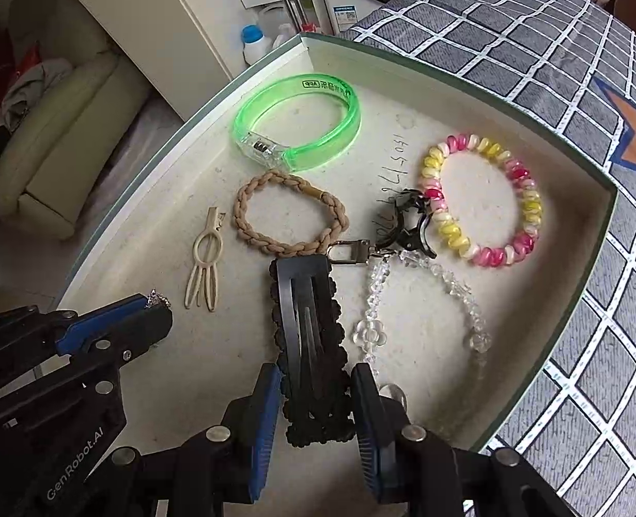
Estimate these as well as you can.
- Please report the distance between the lens and the spot at (x=484, y=134). Report lengths in m. Roughly is fine.
- 0.14 m
- How distant is the spot at (x=402, y=197) from the spot at (x=484, y=134)? Report lengths in m. Roughly is fine.
- 0.06 m
- Of the spot at (x=443, y=435) and the spot at (x=448, y=466), which one is farther from the camera?
- The spot at (x=443, y=435)
- Measure the straight-line distance from the spot at (x=555, y=165) to the spot at (x=443, y=435). Report lengths in m. Roughly is fine.
- 0.14 m
- Estimate the camera's range to the spot at (x=328, y=443). Report lengths in m. Roughly is fine.
- 0.12 m
